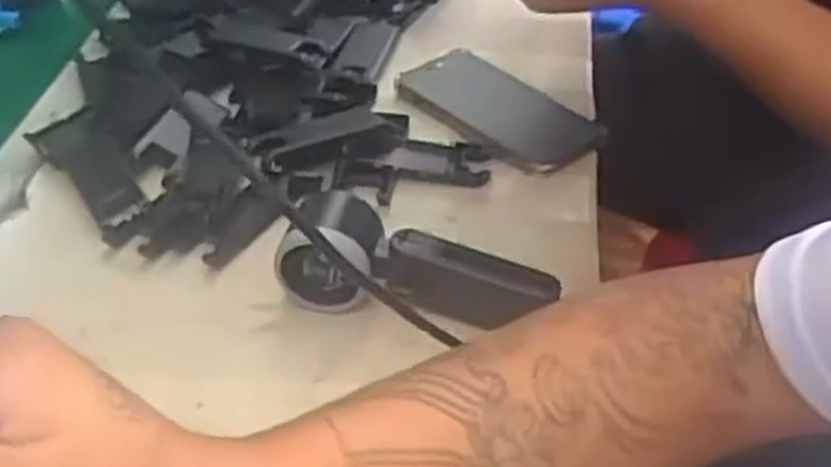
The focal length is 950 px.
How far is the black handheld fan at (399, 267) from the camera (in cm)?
56.7
